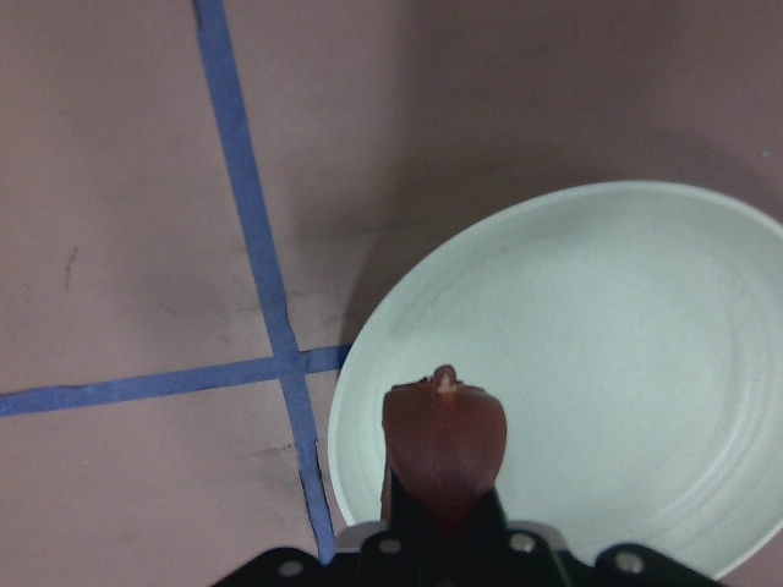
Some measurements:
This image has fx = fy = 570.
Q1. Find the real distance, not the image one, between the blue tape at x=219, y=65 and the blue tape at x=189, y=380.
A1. 12.0 centimetres

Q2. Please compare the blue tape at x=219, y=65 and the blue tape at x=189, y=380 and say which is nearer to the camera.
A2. the blue tape at x=219, y=65

